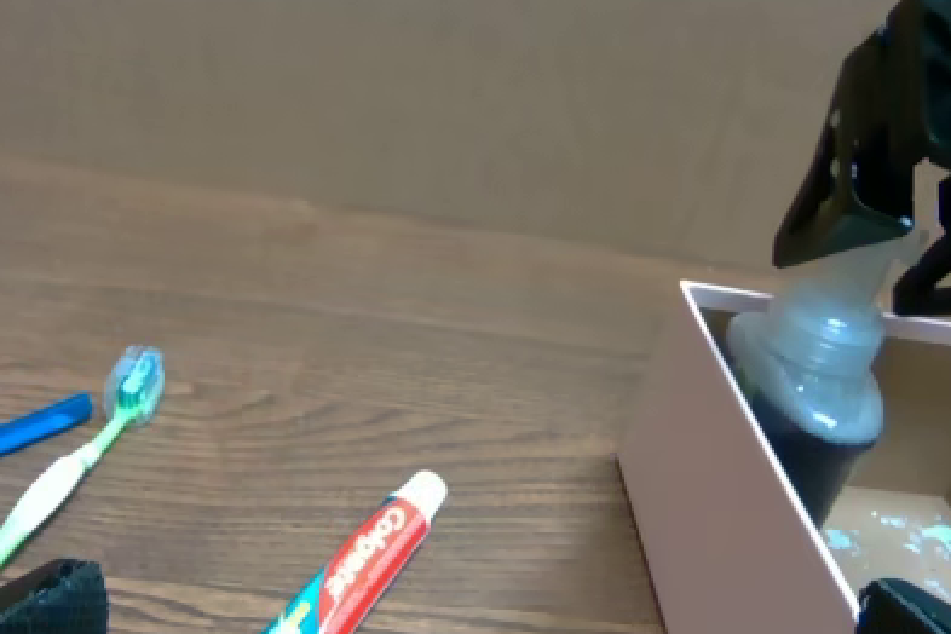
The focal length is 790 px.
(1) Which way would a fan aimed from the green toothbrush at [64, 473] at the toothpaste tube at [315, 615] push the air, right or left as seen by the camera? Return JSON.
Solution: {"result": "right"}
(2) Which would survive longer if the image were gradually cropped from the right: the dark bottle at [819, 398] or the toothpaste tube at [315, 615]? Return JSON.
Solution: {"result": "the toothpaste tube"}
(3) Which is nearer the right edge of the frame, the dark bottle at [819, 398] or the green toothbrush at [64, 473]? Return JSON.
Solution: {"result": "the dark bottle"}
